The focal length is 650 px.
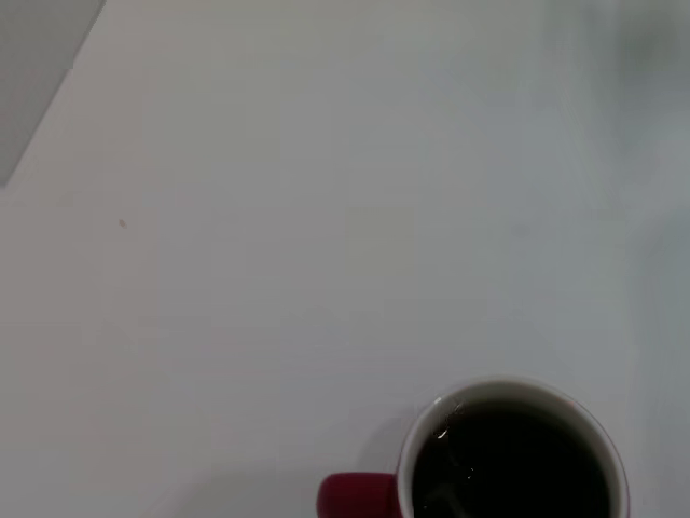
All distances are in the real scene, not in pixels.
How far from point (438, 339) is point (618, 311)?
9.5 centimetres

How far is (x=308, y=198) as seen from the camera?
0.427 metres

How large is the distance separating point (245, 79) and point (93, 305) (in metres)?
0.201

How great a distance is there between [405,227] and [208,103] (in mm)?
190

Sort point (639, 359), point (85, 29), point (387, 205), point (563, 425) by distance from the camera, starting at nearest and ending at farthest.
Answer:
point (563, 425)
point (639, 359)
point (387, 205)
point (85, 29)

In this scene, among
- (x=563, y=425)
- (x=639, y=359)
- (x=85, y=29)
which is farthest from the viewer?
(x=85, y=29)

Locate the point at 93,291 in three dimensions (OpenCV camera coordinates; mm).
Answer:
(-156, 19, 423)

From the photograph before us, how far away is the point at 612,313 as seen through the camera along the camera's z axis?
0.349m

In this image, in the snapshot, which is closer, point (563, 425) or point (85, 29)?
point (563, 425)

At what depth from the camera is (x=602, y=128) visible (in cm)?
41.0

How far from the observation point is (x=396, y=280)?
0.384 meters

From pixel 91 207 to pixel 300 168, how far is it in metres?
0.150

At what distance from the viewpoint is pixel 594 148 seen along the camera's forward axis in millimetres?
403

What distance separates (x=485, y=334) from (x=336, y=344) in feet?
0.270

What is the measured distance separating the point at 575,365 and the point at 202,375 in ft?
0.668

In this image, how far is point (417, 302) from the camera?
374 mm

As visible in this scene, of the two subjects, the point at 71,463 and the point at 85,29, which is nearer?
the point at 71,463

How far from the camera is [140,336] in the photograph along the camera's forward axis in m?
0.399

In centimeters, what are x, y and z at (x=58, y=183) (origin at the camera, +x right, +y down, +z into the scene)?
(-20.1, -5.6, 47.7)

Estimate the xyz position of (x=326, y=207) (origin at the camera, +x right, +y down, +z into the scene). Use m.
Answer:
(-0.007, -0.035, 0.420)

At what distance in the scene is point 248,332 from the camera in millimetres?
386

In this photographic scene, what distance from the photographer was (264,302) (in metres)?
0.394
